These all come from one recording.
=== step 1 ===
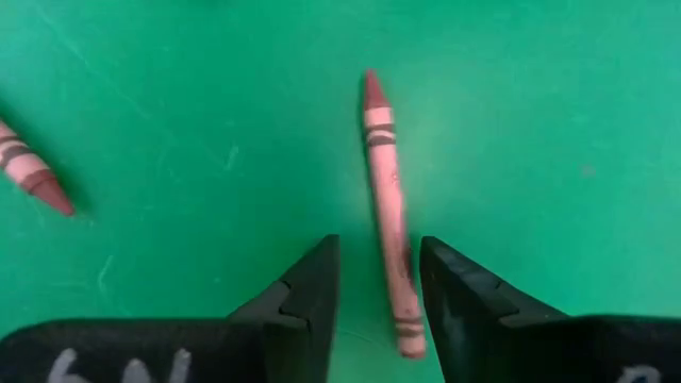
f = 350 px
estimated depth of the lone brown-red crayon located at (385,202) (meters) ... 0.11
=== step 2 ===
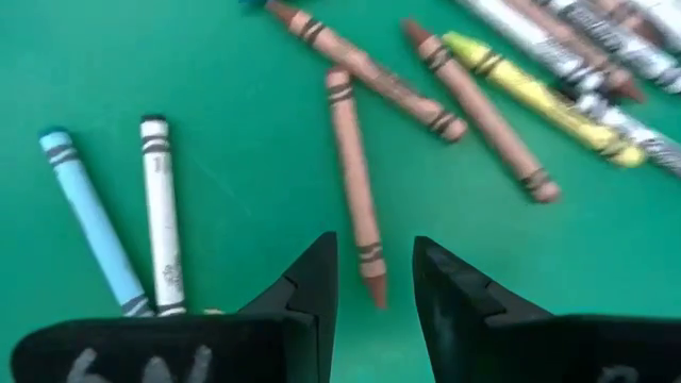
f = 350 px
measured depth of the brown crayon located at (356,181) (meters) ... 0.13
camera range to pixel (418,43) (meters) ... 0.14
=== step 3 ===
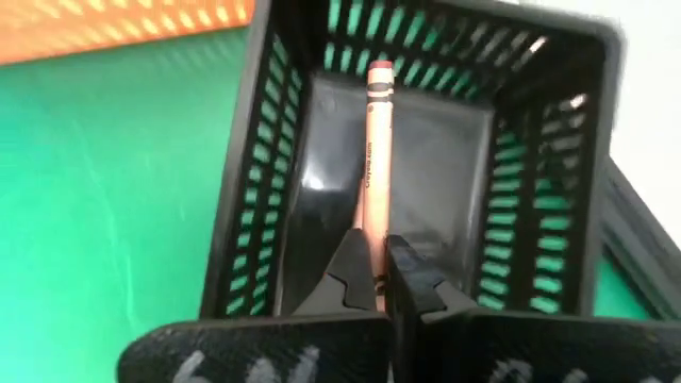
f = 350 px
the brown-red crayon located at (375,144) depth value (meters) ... 0.10
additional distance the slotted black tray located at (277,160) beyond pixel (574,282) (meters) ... 0.02
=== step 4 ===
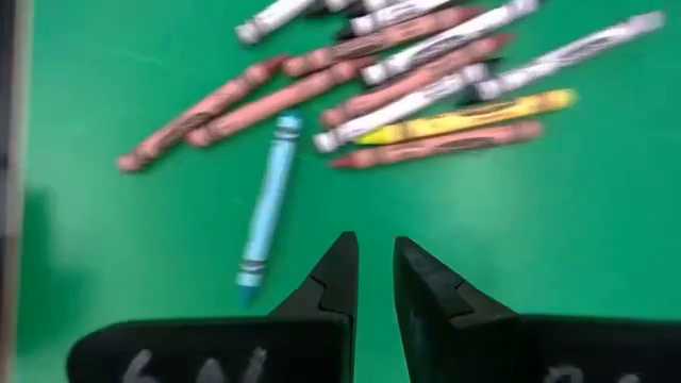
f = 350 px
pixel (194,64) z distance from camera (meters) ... 0.16
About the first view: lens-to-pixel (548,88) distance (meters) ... 0.12
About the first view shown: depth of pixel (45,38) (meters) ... 0.10
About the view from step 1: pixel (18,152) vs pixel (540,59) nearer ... pixel (18,152)
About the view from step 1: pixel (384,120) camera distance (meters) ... 0.11
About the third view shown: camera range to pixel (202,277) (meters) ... 0.15
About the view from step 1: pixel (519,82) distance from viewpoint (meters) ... 0.12
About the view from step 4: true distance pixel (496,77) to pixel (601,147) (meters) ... 0.06
